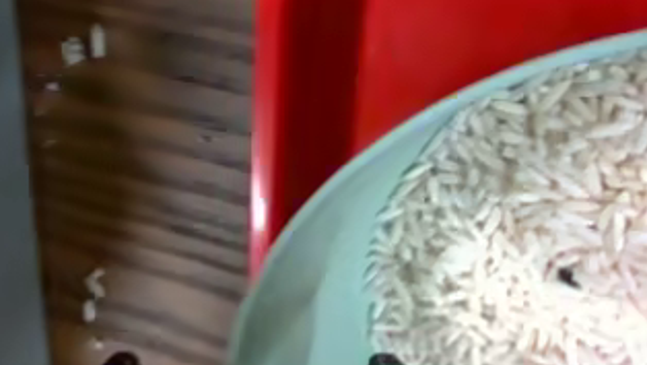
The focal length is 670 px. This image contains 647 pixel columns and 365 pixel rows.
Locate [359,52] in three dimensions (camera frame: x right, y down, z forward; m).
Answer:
(0.006, -0.024, 0.123)

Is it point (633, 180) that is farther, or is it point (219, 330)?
point (219, 330)

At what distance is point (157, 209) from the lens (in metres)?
0.147

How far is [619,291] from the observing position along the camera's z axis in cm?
11.8

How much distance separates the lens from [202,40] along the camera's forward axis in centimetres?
12.9

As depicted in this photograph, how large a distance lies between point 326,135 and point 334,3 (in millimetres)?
23

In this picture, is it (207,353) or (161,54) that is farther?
(207,353)

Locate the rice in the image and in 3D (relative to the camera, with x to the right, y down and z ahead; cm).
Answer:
[590, 244], at (4.4, 1.0, 11.7)

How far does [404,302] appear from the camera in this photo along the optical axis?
0.433ft

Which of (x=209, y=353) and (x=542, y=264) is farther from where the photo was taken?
(x=209, y=353)

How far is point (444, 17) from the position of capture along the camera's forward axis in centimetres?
11.8

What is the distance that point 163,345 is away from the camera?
0.163 metres

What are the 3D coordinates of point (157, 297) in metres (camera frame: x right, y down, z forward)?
(-0.039, 0.027, 0.157)

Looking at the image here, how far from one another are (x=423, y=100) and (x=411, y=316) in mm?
42

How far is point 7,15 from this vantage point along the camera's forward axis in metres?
0.132

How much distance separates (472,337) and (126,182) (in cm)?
7.8

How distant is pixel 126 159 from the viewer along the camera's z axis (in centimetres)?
14.4
